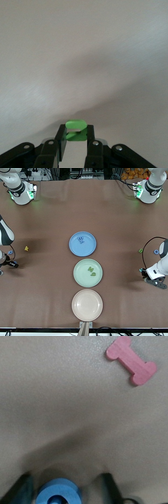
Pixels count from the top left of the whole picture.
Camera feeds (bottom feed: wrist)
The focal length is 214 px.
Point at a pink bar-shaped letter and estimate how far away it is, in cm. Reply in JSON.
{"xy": [131, 367], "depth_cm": 13.3}
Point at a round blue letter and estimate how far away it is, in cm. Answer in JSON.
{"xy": [58, 501], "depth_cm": 14.3}
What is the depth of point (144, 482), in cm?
15.0
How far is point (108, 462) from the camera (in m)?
0.148
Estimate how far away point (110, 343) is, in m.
0.136
